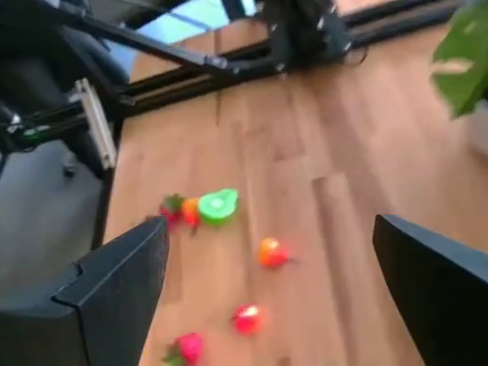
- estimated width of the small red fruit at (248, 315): 3.2cm
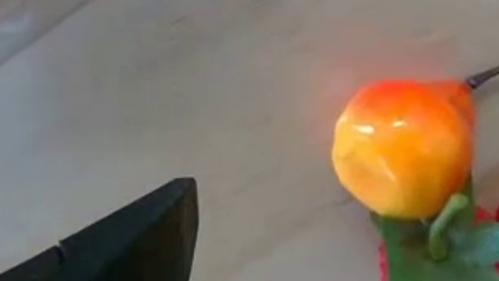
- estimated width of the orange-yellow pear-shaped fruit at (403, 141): 3.0cm
